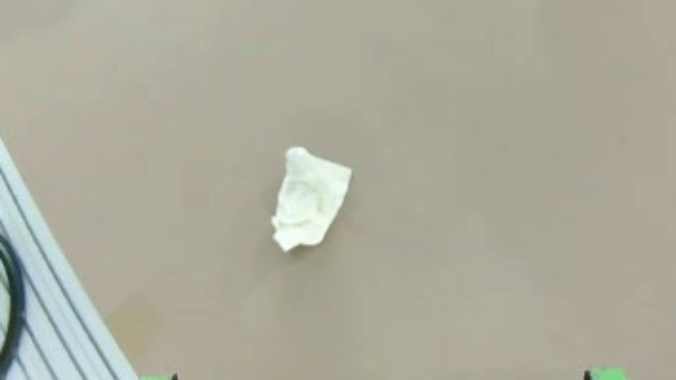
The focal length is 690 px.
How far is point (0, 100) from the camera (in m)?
0.57
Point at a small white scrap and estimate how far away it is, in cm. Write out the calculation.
Pixel: (314, 182)
Edges: (301, 244), (320, 159)
Size in pixels = √((320 - 301)² + (244 - 159)²) = 87 px
Physical size ≈ 6.4 cm
Distance = focal length × physical size / size in pixels = 690 × 6.4 / 87 = 50.8 cm
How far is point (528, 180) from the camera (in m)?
0.50
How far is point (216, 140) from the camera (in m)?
0.53
